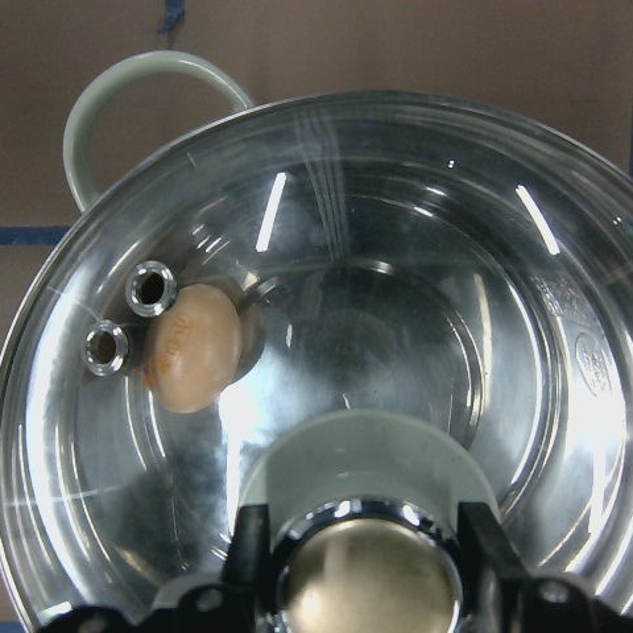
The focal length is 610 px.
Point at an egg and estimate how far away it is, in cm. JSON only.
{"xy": [195, 339], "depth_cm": 25.7}
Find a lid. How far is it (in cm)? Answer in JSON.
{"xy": [443, 329], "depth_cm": 29.4}
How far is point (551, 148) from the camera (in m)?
0.191
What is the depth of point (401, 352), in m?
0.298
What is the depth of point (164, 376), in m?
0.261
